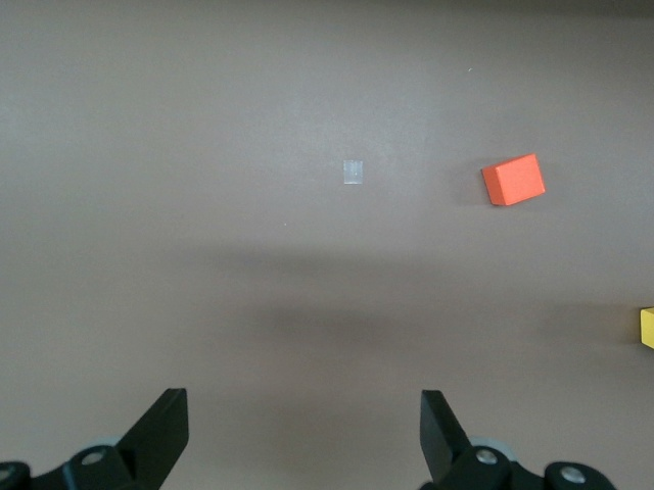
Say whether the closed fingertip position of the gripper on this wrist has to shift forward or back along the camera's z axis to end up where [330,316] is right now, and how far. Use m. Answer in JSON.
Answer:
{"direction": "forward", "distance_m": 0.385}

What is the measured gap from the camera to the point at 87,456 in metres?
0.105

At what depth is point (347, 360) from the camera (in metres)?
0.558

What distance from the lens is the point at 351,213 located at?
0.528 m

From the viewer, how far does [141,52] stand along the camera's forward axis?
50.4 cm

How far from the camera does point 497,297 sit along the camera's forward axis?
540 millimetres

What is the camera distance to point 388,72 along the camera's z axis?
0.501 m

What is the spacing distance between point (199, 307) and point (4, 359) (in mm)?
302

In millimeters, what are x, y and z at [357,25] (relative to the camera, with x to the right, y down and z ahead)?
(34, -282, 493)

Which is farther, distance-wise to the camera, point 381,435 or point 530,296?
point 381,435

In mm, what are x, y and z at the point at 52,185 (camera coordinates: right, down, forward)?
(-377, -87, 532)

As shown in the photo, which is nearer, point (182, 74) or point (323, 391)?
point (182, 74)

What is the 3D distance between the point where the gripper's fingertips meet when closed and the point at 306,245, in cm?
37.8

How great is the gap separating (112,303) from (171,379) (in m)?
0.136

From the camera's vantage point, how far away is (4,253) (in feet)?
1.798

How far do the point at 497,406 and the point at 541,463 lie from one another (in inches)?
4.43

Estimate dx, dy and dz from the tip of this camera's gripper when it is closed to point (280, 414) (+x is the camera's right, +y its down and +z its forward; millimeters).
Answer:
(-62, 178, 409)

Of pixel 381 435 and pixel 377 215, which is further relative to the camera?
pixel 381 435

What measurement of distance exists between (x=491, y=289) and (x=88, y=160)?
57.0cm

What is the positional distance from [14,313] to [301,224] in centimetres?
43.2

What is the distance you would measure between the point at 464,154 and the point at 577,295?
24.9 cm

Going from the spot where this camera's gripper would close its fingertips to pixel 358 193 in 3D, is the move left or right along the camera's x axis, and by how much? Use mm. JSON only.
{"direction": "right", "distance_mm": 47}

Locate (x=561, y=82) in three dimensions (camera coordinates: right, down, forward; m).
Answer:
(0.293, -0.212, 0.497)

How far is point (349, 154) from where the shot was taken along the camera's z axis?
1.696ft

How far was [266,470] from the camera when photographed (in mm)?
587
